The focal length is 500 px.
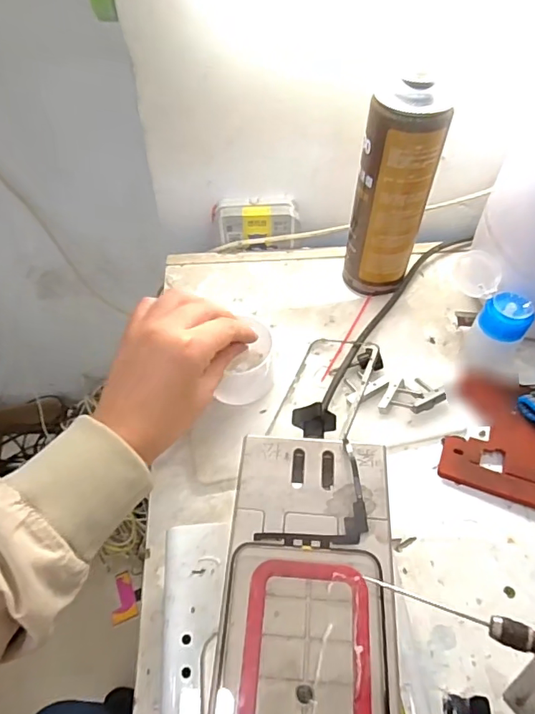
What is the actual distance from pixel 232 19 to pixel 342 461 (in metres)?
0.395

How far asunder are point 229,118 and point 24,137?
32.3 cm

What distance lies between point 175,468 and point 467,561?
236 millimetres

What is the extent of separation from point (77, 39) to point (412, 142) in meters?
0.459

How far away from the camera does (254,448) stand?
0.260 meters

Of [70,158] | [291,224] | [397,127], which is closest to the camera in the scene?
[397,127]

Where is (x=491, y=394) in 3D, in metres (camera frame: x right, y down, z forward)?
(0.201, 0.033, 0.447)

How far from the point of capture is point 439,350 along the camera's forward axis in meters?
0.485

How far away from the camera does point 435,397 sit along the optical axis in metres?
0.431

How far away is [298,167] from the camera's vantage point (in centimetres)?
52.6

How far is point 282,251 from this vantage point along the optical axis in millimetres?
563

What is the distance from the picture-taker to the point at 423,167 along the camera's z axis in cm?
40.6

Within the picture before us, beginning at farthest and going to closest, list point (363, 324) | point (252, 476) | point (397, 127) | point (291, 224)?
1. point (291, 224)
2. point (363, 324)
3. point (397, 127)
4. point (252, 476)

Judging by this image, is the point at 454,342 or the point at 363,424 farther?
the point at 454,342

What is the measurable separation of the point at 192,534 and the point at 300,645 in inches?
4.27

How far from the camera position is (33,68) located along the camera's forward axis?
60.4cm

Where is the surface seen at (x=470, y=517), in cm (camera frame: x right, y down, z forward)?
(15.8, 12.5, 38.8)

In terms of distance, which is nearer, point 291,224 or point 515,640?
point 515,640

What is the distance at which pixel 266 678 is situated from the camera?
20.0 centimetres

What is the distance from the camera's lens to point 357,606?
213 mm

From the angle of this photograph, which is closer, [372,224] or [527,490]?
[527,490]

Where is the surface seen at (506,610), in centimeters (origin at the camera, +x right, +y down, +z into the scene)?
(16.8, 17.8, 35.0)

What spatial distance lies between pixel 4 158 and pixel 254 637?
669 mm
